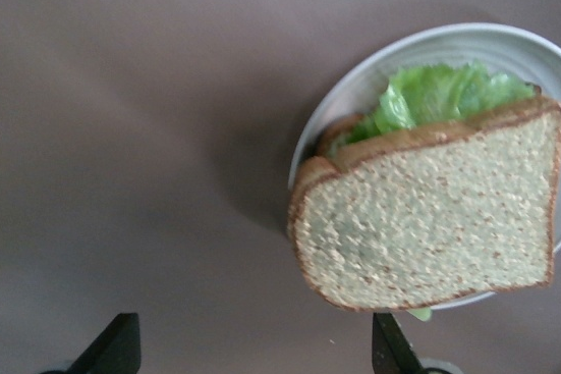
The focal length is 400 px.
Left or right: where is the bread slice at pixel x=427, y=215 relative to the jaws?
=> Going by the photo, right.
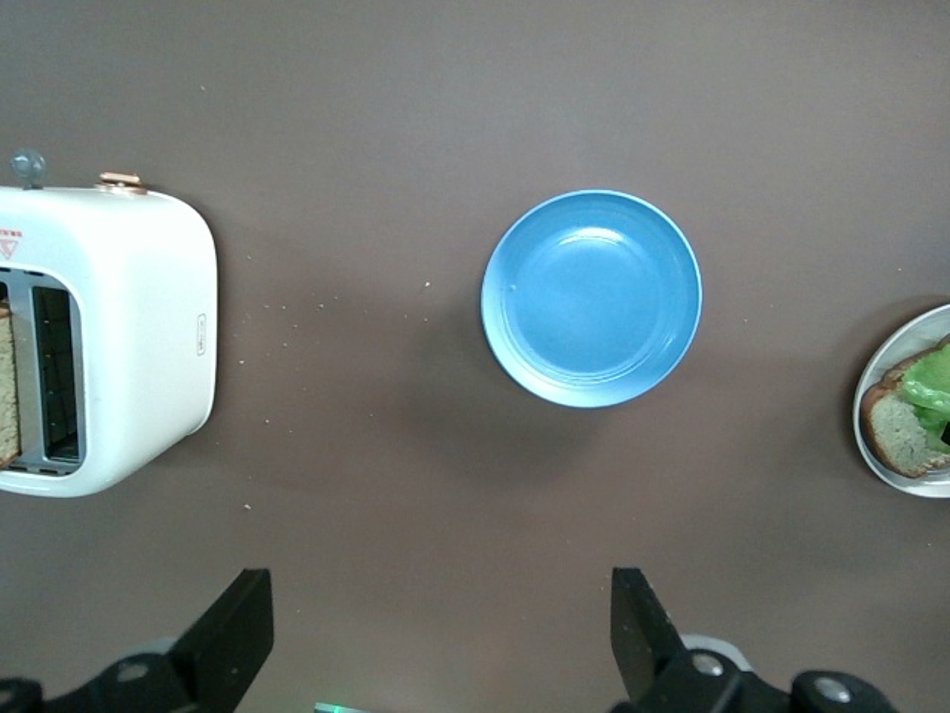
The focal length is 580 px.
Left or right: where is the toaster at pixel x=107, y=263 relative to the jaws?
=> Going by the photo, left.
